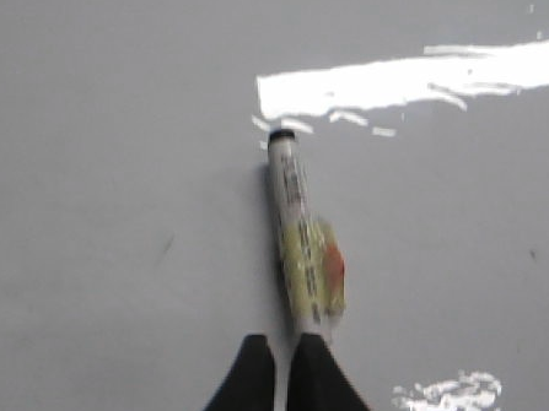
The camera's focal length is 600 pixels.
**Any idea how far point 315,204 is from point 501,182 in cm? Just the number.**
9.8

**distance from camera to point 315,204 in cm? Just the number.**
30.4

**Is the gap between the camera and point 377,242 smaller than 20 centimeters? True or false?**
false

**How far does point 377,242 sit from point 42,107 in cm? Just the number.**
18.4

